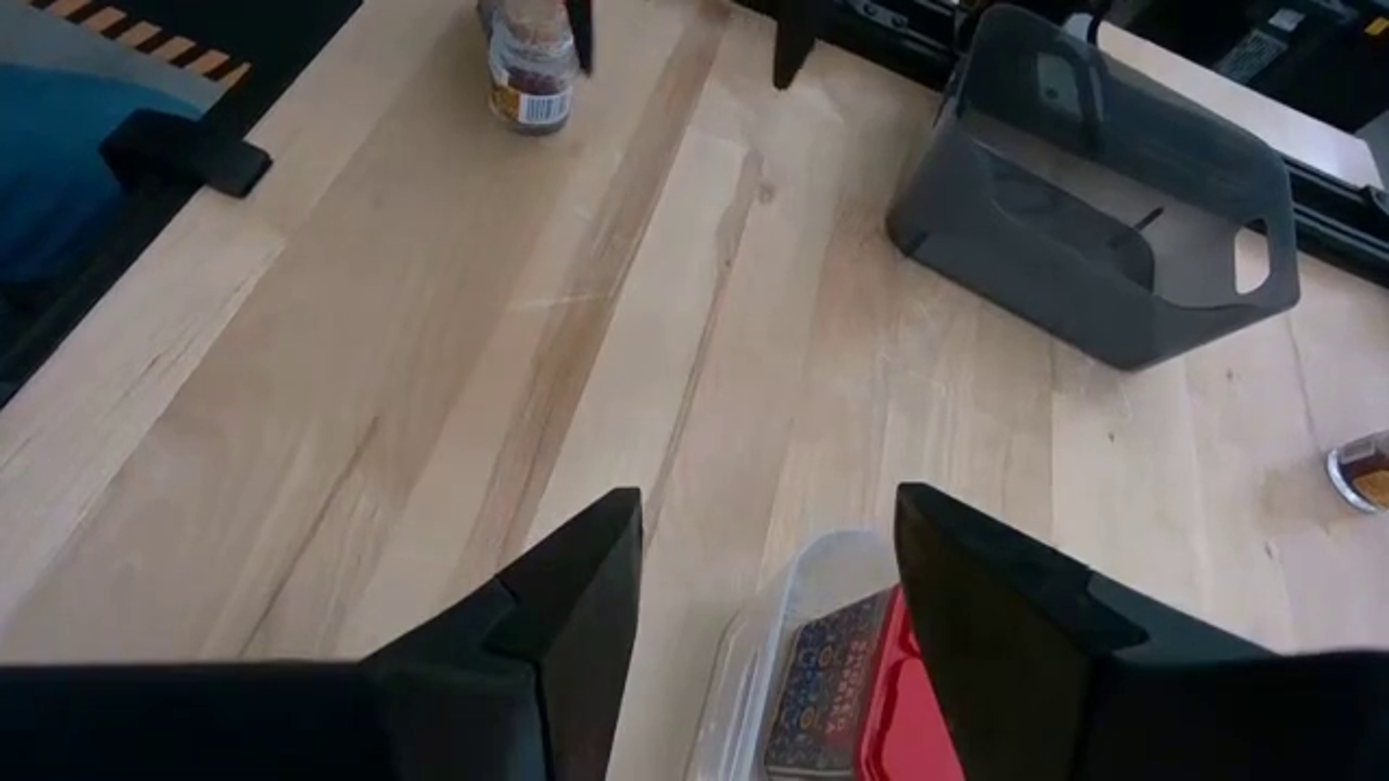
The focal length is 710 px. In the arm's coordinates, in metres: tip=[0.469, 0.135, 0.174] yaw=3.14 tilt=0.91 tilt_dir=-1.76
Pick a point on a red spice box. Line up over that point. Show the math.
Red spice box: at (856, 725)
Going straight down, the gripper lands at: (612, 679)
Error right in the image: about 0.069 m
Error up in the image: about -0.019 m
Image right, in the arm's axes = (cos(yaw), sin(yaw)) = (cos(3.14), sin(3.14)) = (-1.000, 0.002)
Image up, in the arm's axes = (-sin(yaw), cos(yaw)) = (-0.002, -1.000)
Move = error right * image right + error up * image up = 0.069 * (-1.000, 0.002) + (-0.019) * (-0.002, -1.000) = (-0.069, 0.019) m
Goal = tip + move = (0.469, 0.135) + (-0.069, 0.019) = (0.400, 0.154) m
Distance to move = sqrt((-0.069)^2 + 0.019^2) = 0.072 m
Already lined up (within 0.02 m)? 0.072 >= 0.02, so no
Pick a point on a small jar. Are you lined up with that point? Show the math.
Small jar: at (532, 57)
Going straight down, the gripper lands at: (612, 679)
Error right in the image: about -0.061 m
Error up in the image: about 0.257 m
Image right, in the arm's axes = (cos(yaw), sin(yaw)) = (cos(3.14), sin(3.14)) = (-1.000, 0.002)
Image up, in the arm's axes = (-sin(yaw), cos(yaw)) = (-0.002, -1.000)
Move = error right * image right + error up * image up = -0.061 * (-1.000, 0.002) + 0.257 * (-0.002, -1.000) = (0.060, -0.257) m
Goal = tip + move = (0.469, 0.135) + (0.060, -0.257) = (0.529, -0.122) m
Distance to move = sqrt(0.060^2 + (-0.257)^2) = 0.264 m
Lined up (within 0.02 m)? 0.264 >= 0.02, so no
